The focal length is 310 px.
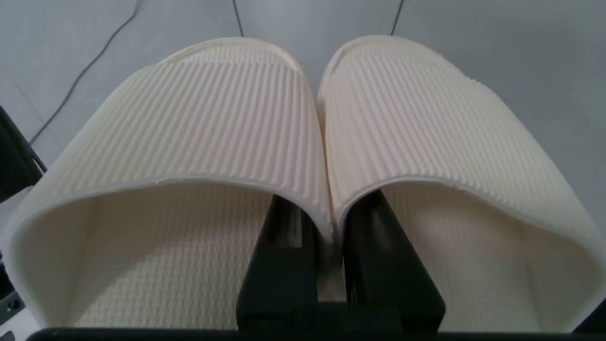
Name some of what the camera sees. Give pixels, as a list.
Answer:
- white slippers (190, 142)

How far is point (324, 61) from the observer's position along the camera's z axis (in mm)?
420

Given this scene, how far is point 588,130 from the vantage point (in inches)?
8.82

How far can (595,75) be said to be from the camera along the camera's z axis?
0.201 meters
